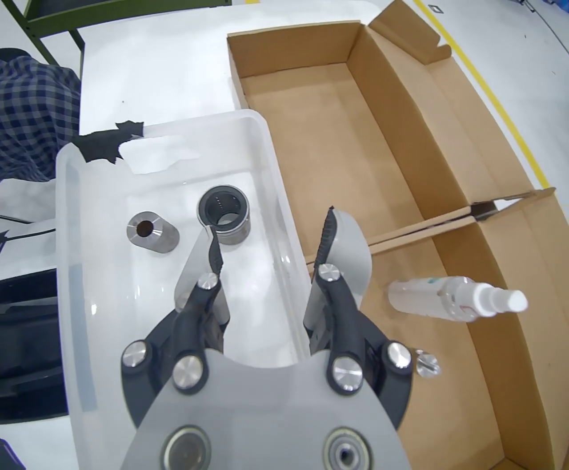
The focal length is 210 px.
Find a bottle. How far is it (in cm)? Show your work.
Position in the image: (459, 299)
Edge pixels: (456, 320), (459, 276)
Span in pixels = √((459 − 456)² + (320 − 276)²) = 44 px
Physical span ≈ 3.8 cm
Depth = focal length × physical span / span in pixels = 210 × 3.8 / 44 = 18.1 cm
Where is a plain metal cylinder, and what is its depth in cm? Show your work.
Position in the image: (149, 230)
Edge pixels: (147, 248), (158, 215)
Span in pixels = √((158 − 147)² + (248 − 215)²) = 35 px
Physical span ≈ 3.6 cm
Depth = focal length × physical span / span in pixels = 210 × 3.6 / 35 = 21.6 cm
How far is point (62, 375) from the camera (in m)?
0.445
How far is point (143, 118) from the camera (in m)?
0.312
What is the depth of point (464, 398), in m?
0.235
